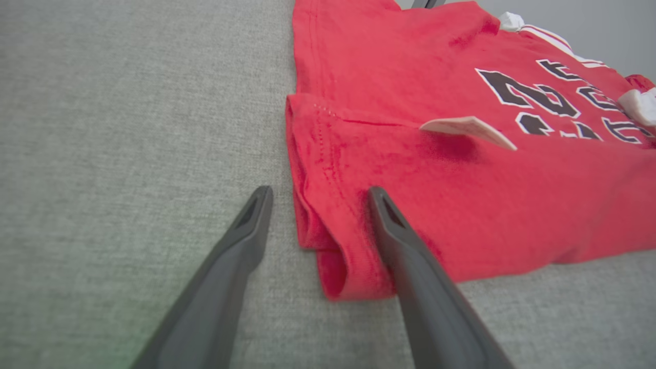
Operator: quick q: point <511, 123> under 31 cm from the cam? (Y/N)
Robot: Y
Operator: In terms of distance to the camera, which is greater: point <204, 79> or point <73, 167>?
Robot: Point <204, 79> is further.
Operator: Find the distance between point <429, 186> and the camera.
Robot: It's about 11.2 cm away.
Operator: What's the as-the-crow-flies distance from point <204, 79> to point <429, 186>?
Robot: I get 12.2 cm.
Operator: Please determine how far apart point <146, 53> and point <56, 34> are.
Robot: Roughly 5.4 cm in a straight line.
